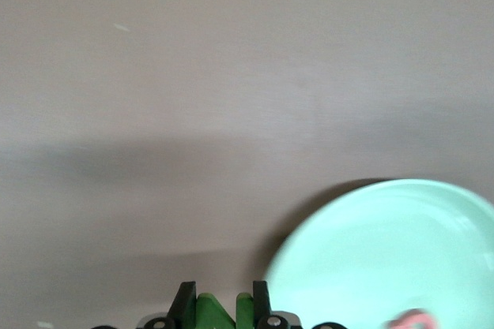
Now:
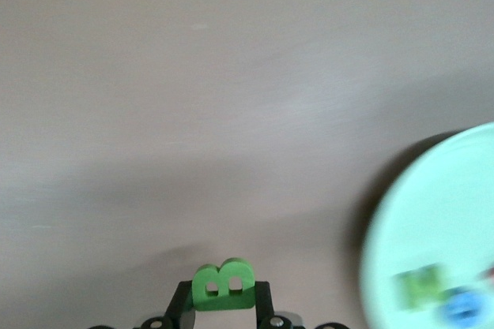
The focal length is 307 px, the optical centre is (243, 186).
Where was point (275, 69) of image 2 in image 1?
[199, 84]
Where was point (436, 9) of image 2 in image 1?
[378, 49]
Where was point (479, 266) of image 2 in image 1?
[383, 316]
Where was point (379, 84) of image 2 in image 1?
[308, 118]
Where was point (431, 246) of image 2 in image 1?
[340, 291]
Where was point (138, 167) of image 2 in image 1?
[37, 167]
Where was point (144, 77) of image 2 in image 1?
[53, 72]
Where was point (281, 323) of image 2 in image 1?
on the gripper
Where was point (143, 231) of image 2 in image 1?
[36, 235]
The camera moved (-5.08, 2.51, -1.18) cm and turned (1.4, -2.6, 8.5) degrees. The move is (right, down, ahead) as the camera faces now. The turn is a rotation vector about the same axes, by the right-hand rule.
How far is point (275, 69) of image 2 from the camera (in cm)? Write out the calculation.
In image 1: (199, 84)
Lens distortion: small
With the camera's turn undone = (199, 84) rotated by (-1.4, 2.6, -8.5) degrees = (200, 99)
Shift in x = 200 - 275 = -75 px
Pixels from centre = 200 - 243 = -43 px
Depth = (focal length * move right - pixels from centre * move ahead) / shift = (307 * (-5.08) - (-43) * (-1.18)) / (-75) = (-1559.56 - 50.74) / (-75) = -1610.3 / (-75) = 21.5 cm
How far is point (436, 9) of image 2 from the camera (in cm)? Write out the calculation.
In image 1: (378, 49)
Lens distortion: small
With the camera's turn undone = (378, 49) rotated by (-1.4, 2.6, -8.5) degrees = (372, 36)
Shift in x = 372 - 436 = -64 px
Pixels from centre = 372 - 243 = 129 px
Depth = (focal length * move right - pixels from centre * move ahead) / shift = (307 * (-5.08) - 129 * (-1.18)) / (-64) = (-1559.56 - (-152.22)) / (-64) = -1407.34 / (-64) = 22.0 cm
